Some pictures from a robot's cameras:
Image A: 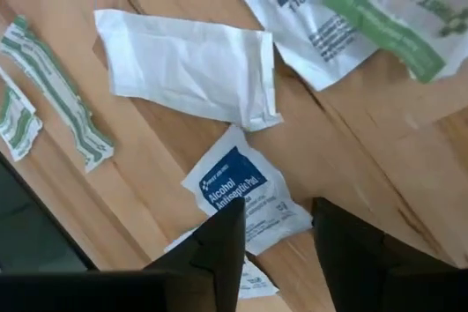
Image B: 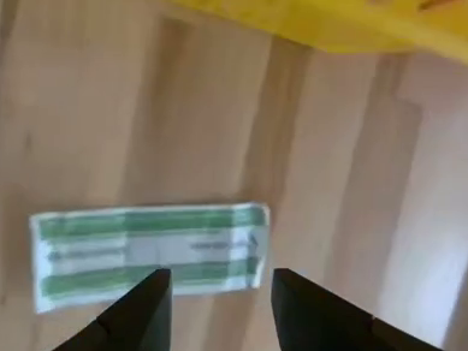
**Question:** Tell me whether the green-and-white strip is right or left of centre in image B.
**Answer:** left

